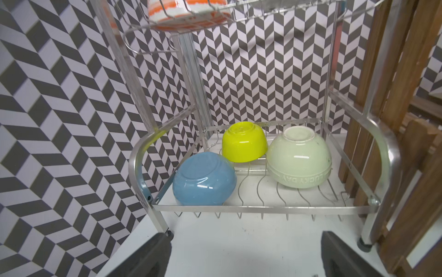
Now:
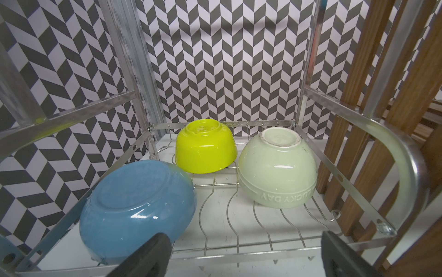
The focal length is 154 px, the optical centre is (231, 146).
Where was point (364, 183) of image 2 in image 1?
[370, 169]
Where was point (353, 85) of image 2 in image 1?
[363, 89]
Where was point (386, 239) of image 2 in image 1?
[373, 207]
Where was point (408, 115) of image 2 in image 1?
[393, 114]
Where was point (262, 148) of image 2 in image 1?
[284, 142]
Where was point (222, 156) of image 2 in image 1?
[256, 149]
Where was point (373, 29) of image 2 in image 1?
[374, 43]
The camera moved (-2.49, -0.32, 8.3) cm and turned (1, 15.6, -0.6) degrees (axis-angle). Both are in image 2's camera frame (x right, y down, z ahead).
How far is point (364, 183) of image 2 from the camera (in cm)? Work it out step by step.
In image 1: (370, 169)
Lens distortion: small
With the camera's turn undone = (370, 169) rotated by (-1, -15.6, 0.6) degrees = (308, 169)
Parallax in x = 308 - 364 = -56 px
Pixels from centre = 308 - 231 = 77 px
Depth = (focal length · move right - pixels from centre · move ahead) / parallax = (154 · (-2.49) - 77 · 8.3) / (-56) = (-383.46 - 639.1) / (-56) = -1022.56 / (-56) = 18.3 cm
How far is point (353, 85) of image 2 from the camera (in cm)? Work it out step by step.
In image 1: (363, 89)
Lens distortion: small
With the camera's turn undone = (363, 89) rotated by (-1, -15.6, 0.6) degrees = (303, 102)
Parallax in x = 303 - 353 = -50 px
Pixels from centre = 303 - 231 = 72 px
Depth = (focal length · move right - pixels from centre · move ahead) / parallax = (154 · (-2.49) - 72 · 8.3) / (-50) = (-383.46 - 597.6) / (-50) = -981.06 / (-50) = 19.6 cm
